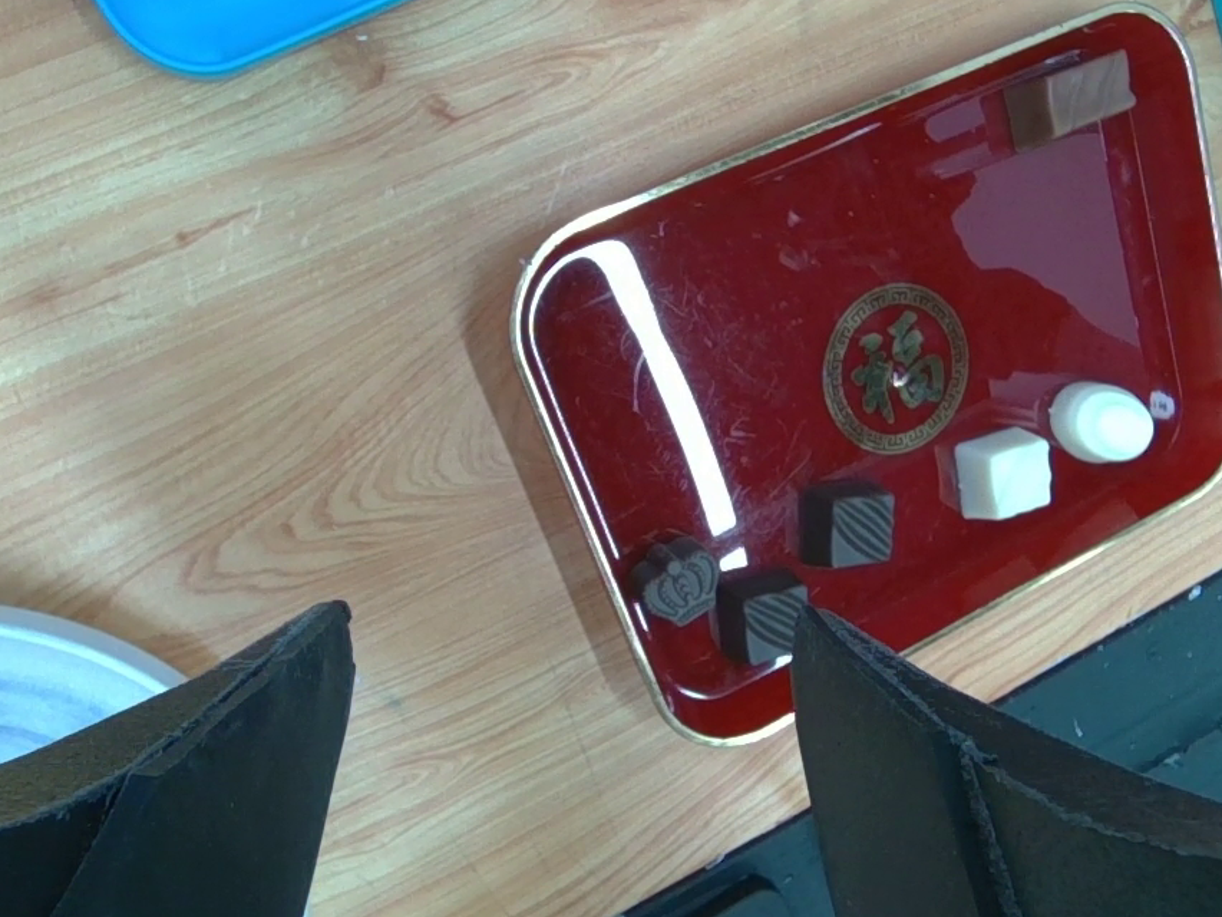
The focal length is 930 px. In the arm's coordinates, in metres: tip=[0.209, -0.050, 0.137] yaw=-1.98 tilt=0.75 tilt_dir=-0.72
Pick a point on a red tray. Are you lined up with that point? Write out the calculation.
Red tray: pixel (1046, 248)
Spot straight below the gripper: (452, 505)
Offset right in the image: about 0.201 m
Offset up in the image: about 0.080 m
Image right, in the arm's axes = (cos(yaw), sin(yaw)) = (cos(-1.98), sin(-1.98)) = (-0.398, -0.917)
Image up, in the arm's axes = (-sin(yaw), cos(yaw)) = (0.917, -0.398)
Move = offset right * image right + offset up * image up = 0.201 * (-0.398, -0.917) + 0.080 * (0.917, -0.398) = (-0.007, -0.216) m
Target = tip + move = (0.209, -0.050) + (-0.007, -0.216) = (0.202, -0.266) m
Distance to move = sqrt((-0.007)^2 + (-0.216)^2) = 0.216 m
Lined up (within 0.02 m)? 0.216 >= 0.02, so no
